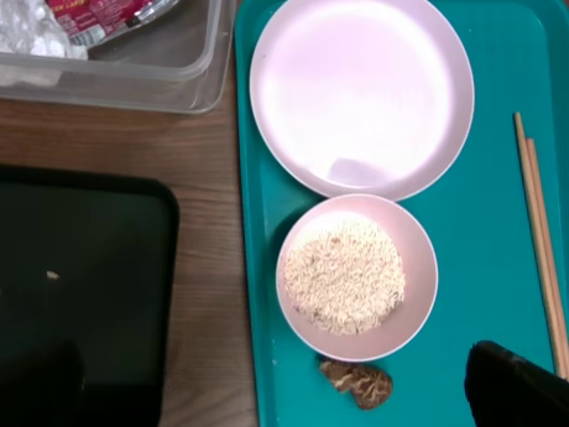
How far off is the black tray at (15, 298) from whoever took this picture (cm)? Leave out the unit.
29.7

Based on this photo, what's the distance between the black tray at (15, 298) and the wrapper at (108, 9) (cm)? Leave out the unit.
22.4

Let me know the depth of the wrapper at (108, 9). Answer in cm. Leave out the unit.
28.1

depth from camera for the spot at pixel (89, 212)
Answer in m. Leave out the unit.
0.307

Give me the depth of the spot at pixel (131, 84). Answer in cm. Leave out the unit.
25.9

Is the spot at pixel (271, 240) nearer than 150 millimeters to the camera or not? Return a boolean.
false

